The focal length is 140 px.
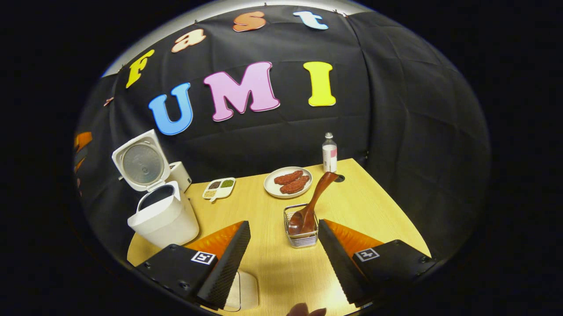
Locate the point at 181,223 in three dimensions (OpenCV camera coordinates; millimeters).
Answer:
(-290, 204, 287)

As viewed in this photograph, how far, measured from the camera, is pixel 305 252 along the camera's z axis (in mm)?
277

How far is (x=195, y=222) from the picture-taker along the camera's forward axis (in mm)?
352

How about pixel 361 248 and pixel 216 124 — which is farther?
pixel 216 124

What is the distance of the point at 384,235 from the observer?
0.247m

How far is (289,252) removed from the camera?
28.5cm

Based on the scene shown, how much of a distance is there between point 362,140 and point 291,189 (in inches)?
23.75

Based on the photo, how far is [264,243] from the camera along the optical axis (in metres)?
0.323

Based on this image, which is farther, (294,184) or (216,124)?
(216,124)

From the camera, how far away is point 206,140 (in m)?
0.686

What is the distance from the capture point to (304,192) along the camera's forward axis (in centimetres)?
49.6

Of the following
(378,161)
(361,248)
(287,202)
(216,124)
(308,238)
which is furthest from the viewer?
(378,161)

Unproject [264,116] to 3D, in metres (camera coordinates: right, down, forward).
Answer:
(-0.090, -0.255, 0.663)

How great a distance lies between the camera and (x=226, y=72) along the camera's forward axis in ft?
1.720

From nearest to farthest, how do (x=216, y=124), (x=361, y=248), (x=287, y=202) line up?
(x=361, y=248) → (x=287, y=202) → (x=216, y=124)

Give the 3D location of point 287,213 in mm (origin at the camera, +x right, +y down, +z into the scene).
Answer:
(12, 155, 344)

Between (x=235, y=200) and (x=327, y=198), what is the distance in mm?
353

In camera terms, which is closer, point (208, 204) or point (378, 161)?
point (208, 204)

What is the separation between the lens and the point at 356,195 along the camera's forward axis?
42.5cm

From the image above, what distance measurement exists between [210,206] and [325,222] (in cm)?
53.1

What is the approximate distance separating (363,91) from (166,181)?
3.874ft

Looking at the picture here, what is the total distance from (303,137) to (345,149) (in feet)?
0.933

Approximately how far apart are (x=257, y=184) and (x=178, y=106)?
655 mm
